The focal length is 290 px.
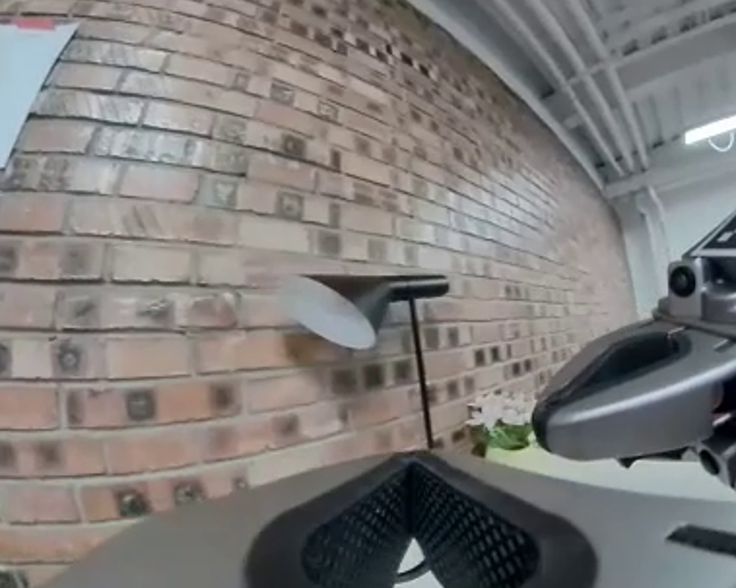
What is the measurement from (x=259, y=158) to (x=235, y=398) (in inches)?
15.06

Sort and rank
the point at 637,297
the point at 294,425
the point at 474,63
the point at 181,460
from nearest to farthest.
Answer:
the point at 181,460 < the point at 294,425 < the point at 474,63 < the point at 637,297

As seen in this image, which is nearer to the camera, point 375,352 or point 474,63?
point 375,352

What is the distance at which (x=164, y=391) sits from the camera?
338mm

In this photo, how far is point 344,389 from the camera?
481 mm

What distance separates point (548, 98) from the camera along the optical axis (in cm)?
182.4

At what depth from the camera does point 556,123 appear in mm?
1673

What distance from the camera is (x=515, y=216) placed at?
3.111 feet

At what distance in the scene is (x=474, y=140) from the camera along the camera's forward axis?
88.7cm

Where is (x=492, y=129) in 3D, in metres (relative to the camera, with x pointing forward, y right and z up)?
(0.993, 0.466, 0.652)

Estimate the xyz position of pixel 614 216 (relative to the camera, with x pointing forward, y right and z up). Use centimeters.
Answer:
(253.7, 270.5, 90.3)

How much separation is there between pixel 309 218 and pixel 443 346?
1.274ft

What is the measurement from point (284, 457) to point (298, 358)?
153 millimetres

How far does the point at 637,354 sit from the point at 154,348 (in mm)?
478

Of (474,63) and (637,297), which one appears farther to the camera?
(637,297)

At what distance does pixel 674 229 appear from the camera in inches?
84.05

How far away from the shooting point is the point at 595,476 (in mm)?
449

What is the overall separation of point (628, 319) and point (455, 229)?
2607 mm

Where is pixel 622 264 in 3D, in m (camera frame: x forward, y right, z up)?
(2.281, 2.515, 0.316)

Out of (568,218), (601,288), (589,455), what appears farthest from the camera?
(601,288)

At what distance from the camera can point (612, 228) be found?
226.6 centimetres

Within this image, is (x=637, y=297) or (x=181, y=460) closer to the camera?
(x=181, y=460)

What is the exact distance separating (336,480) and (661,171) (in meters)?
3.586
